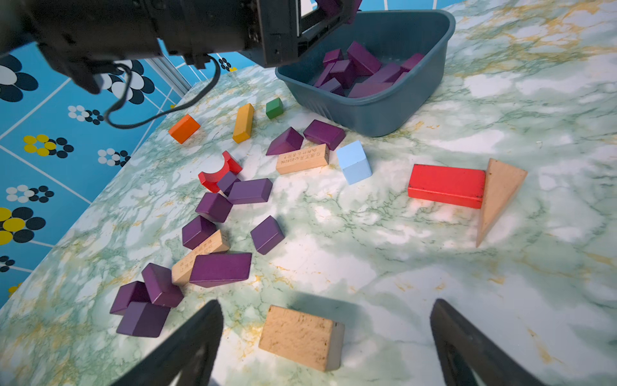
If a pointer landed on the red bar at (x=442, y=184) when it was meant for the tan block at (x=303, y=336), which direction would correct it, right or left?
Left.
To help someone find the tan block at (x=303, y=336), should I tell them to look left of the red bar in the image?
Yes.
